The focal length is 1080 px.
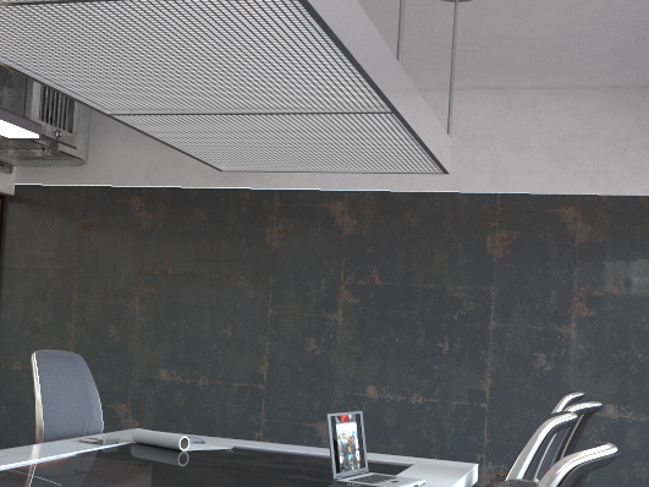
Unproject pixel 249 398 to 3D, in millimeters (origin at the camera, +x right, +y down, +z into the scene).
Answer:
(-619, 1288, 8973)

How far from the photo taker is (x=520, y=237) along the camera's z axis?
8.59m

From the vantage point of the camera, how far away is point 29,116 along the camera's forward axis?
7.43m

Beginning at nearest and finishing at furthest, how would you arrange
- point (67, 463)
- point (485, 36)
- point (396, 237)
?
1. point (67, 463)
2. point (485, 36)
3. point (396, 237)

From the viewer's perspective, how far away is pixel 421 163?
6040 mm

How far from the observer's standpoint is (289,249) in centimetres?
902

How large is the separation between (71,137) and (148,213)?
1.54 metres

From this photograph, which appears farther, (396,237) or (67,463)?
(396,237)

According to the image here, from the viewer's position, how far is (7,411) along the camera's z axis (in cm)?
948

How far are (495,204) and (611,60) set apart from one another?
1457 millimetres

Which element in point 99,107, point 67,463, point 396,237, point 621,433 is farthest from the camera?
point 396,237

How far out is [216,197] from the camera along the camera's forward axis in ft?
30.2

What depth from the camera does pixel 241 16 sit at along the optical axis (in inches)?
134

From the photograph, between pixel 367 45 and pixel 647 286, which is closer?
pixel 367 45

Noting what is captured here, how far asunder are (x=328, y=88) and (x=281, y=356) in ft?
15.9

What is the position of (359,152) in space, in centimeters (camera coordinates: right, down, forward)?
(18, -48, 578)

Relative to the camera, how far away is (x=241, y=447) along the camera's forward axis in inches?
216

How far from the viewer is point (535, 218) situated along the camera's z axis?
28.1ft

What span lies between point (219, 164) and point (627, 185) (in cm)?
351

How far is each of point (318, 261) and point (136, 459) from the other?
4.44 m

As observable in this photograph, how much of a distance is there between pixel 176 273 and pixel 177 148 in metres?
3.54

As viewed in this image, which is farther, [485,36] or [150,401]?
[150,401]

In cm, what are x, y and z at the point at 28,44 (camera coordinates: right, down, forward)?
(-106, -72, 384)
